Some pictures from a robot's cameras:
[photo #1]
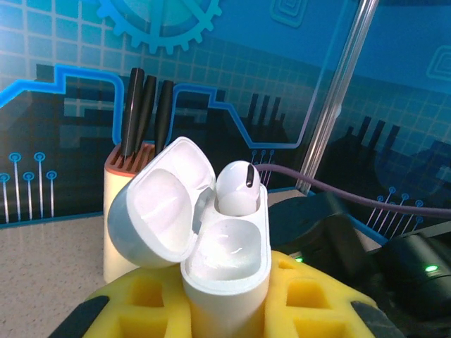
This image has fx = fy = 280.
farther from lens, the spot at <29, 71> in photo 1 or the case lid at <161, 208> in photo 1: The spot at <29, 71> in photo 1
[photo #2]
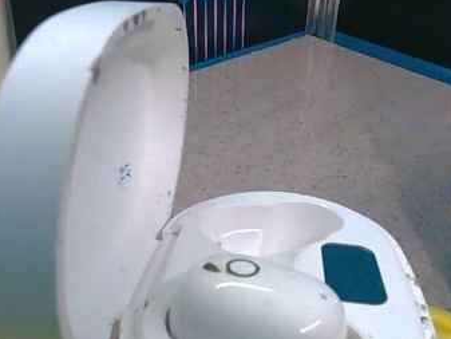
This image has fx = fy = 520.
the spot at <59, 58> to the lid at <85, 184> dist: 1.1 in
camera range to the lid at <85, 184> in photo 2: 2.8 in
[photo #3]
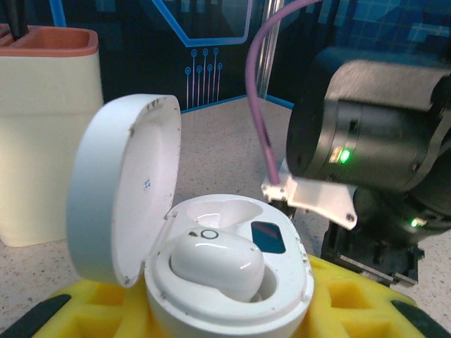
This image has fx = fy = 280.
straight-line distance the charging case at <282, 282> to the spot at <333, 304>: 0.8 in
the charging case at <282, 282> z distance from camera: 2.3 in
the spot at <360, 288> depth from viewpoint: 2.5 in
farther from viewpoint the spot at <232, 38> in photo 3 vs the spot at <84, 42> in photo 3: The spot at <232, 38> in photo 3
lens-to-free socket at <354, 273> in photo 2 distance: 2.9 in
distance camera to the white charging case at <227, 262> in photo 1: 2.6 in
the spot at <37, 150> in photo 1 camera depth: 19.9 in
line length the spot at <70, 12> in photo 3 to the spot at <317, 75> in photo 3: 18.3 in
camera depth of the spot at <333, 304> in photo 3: 2.7 in
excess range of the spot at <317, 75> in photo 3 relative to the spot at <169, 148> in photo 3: 1.9 in
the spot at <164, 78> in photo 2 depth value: 3.5 in
